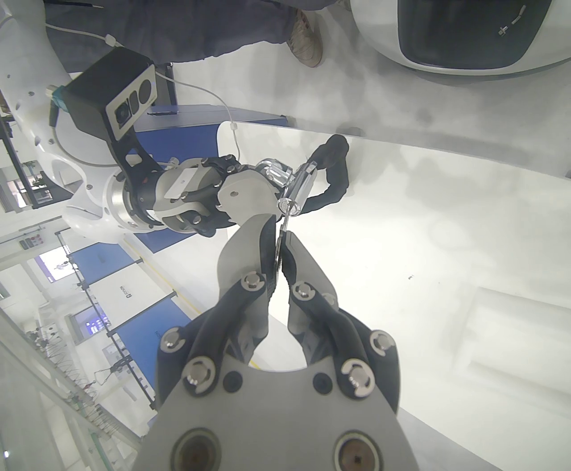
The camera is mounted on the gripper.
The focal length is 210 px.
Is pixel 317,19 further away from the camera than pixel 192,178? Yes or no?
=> yes
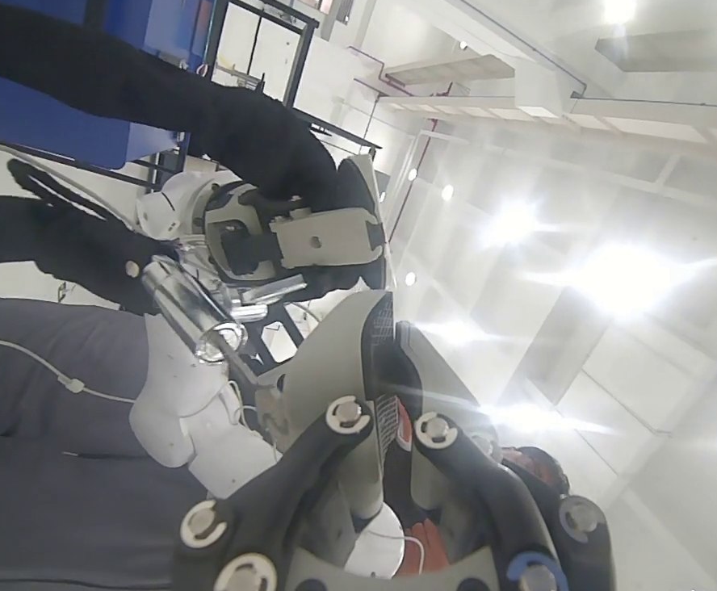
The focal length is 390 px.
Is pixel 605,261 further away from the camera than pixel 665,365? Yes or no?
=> yes
